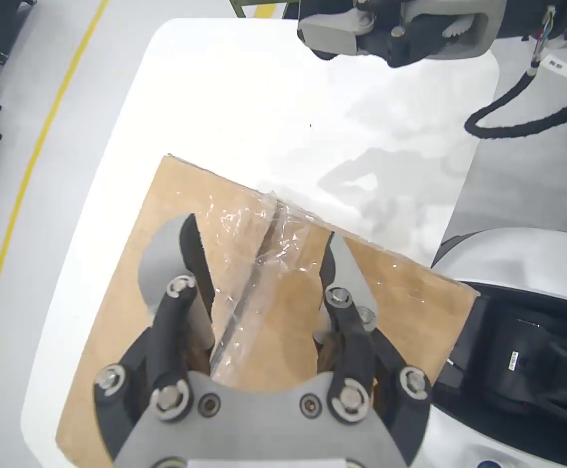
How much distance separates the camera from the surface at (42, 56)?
1.68 m.
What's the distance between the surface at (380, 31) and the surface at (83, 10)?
2.76 m.
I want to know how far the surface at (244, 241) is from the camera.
0.16 m.
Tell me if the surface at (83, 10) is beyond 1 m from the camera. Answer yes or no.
Yes.
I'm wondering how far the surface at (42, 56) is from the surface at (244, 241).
2.95 m.
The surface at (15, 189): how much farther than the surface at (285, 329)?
1.36 m.
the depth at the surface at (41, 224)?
1.38 m.
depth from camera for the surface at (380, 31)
0.15 m.
